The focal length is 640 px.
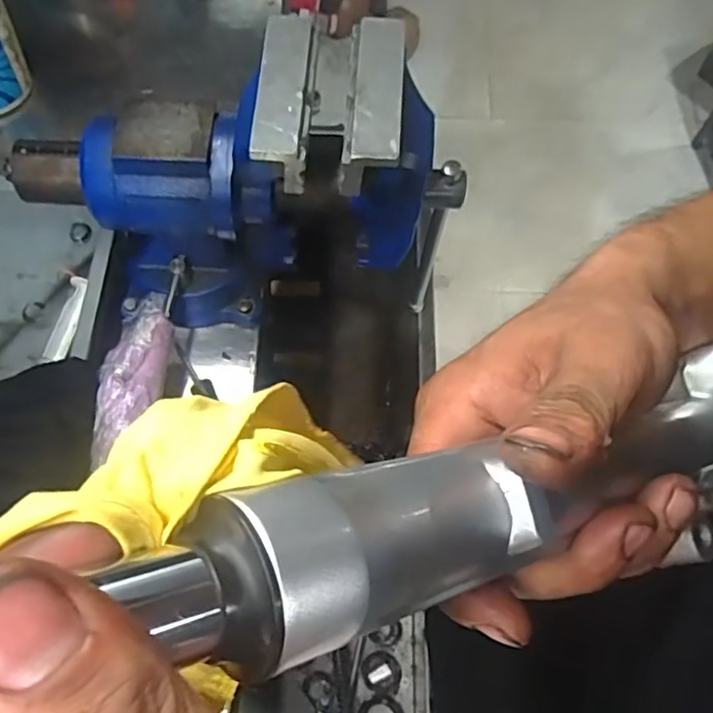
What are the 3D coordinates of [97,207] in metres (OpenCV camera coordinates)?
(-0.234, -0.132, 0.574)

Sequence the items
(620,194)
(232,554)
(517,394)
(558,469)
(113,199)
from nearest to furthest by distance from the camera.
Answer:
(232,554) → (558,469) → (517,394) → (113,199) → (620,194)

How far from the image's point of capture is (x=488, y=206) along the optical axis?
219.7 cm

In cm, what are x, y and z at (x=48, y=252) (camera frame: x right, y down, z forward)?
(-34.4, -11.5, 69.9)

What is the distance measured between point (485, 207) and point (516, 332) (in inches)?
80.80

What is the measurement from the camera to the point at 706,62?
7.711 feet

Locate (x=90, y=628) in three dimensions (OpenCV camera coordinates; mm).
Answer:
(-41, 42, 91)

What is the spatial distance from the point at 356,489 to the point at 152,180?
465 millimetres

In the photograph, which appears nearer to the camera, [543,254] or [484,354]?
[484,354]

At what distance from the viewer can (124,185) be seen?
0.549 metres

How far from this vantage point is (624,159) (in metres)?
2.175

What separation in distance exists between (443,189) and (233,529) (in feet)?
1.656

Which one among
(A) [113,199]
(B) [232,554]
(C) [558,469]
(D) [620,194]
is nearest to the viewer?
(B) [232,554]

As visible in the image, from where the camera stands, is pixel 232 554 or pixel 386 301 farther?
pixel 386 301

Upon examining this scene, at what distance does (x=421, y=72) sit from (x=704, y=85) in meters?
0.912

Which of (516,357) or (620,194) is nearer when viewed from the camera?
(516,357)

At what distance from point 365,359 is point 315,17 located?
2.859 feet

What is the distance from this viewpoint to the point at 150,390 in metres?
0.579

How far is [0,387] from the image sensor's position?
1.824 feet

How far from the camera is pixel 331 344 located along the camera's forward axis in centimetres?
116.2

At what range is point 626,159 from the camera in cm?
217.3

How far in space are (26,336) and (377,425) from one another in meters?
0.612

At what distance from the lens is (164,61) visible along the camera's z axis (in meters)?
0.844
